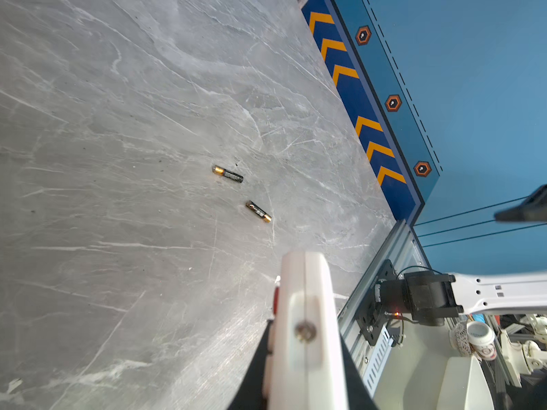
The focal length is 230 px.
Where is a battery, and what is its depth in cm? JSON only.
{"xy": [251, 205], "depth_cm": 34.1}
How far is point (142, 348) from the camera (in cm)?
21.7
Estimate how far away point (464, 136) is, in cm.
59.0
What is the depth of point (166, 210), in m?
0.265
